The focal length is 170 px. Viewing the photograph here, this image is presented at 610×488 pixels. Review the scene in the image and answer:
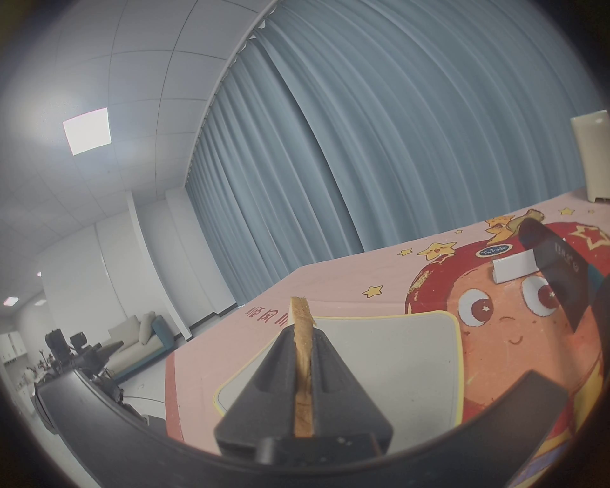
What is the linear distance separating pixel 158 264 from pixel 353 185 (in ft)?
11.97

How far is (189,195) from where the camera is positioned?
294.9cm

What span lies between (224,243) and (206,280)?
3.771ft

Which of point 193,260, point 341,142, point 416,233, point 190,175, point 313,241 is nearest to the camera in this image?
point 416,233

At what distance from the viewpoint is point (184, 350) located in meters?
0.32

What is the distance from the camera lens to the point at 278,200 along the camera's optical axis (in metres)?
1.37

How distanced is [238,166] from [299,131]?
88.0 cm

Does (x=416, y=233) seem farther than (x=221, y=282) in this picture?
No

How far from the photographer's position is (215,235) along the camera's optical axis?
2.55 meters

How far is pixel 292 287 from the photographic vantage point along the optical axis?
487 millimetres

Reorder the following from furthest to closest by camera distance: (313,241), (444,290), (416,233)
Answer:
(313,241) > (416,233) > (444,290)

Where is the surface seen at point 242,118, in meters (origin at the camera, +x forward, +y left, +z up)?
(1.282, 0.600, 1.189)

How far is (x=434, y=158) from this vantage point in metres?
0.59

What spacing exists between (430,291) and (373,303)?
84mm

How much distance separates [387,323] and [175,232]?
12.916 ft

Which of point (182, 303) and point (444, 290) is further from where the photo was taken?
point (182, 303)

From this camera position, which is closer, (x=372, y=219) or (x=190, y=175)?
(x=372, y=219)

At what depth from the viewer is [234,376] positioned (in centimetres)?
18.4

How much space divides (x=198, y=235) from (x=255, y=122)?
2.66m

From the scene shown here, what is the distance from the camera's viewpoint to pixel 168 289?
8.474 ft

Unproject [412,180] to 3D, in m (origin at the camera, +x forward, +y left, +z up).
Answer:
(0.701, -0.530, 0.312)

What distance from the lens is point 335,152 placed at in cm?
88.5

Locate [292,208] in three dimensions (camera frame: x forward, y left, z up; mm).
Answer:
(1263, 100, 274)
